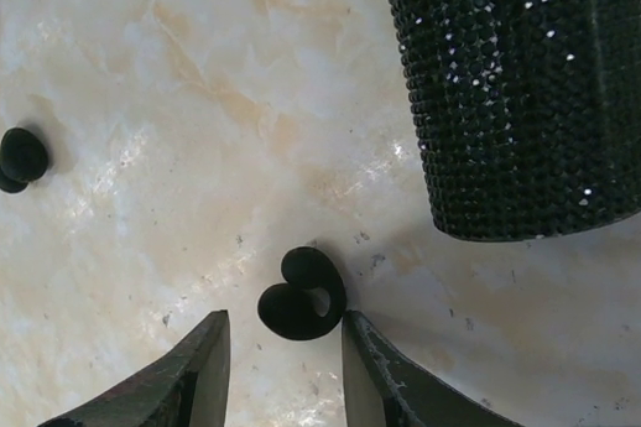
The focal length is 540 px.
Operator: Would the black earbud at 287,313 take up more of the picture if it were relocated to the black glittery cylinder at 521,25's position?
[A] no
[B] yes
Robot: [B]
Operator: Assuming the black glittery cylinder at 521,25 and the black earbud at 287,313 were identical in real size, which would cover more pixels, the black glittery cylinder at 521,25 or the black earbud at 287,313?
[A] the black glittery cylinder
[B] the black earbud
Robot: [A]
Operator: Suppose the black earbud at 287,313 got nudged directly away from the black glittery cylinder at 521,25. Would it move to the right or left in the image?
[A] right
[B] left
Robot: [B]
Operator: Suppose I rotate this shot 90° clockwise to make it portrait. Will the black earbud at 287,313 sit higher or lower in the frame than the black glittery cylinder at 521,25?
[A] lower
[B] higher
Robot: [B]
